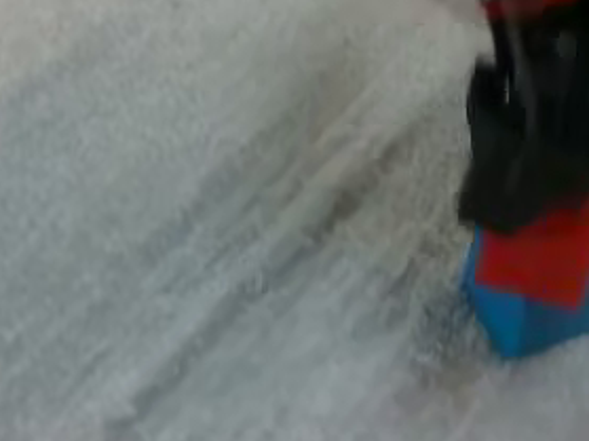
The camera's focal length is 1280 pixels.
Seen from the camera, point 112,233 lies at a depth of 517 mm.
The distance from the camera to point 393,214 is 528 mm.
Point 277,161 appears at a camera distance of 543 mm.
